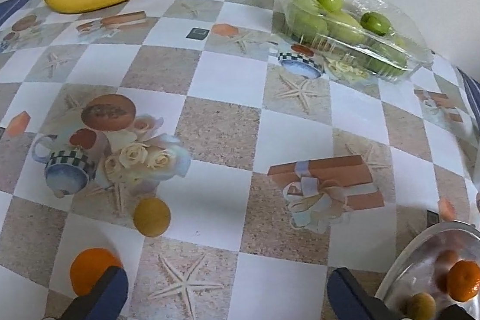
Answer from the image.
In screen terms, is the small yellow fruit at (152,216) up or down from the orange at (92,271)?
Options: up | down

up

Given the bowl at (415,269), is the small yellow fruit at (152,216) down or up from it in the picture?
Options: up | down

up

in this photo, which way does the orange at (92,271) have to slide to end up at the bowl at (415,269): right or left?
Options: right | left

right

